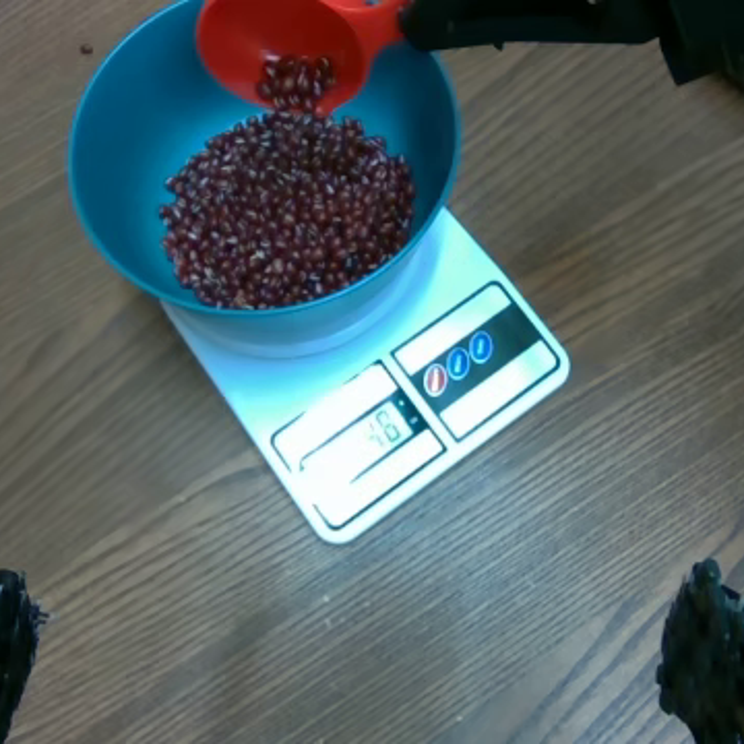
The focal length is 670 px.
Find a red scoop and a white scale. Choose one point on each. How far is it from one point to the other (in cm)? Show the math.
Red scoop: at (249, 29), depth ≈ 29.2 cm
White scale: at (368, 401), depth ≈ 33.1 cm
Offset in the image plane ≈ 17.2 cm
Depth offset = 33.1 - 29.2 = 3.9 cm
Straight-line distance = sqrt(offset in the image plane^2 + depth offset^2) = sqrt(17.2^2 + 3.9^2) = 17.6 cm
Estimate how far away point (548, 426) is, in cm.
34.2
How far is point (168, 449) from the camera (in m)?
0.349
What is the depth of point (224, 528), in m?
0.335
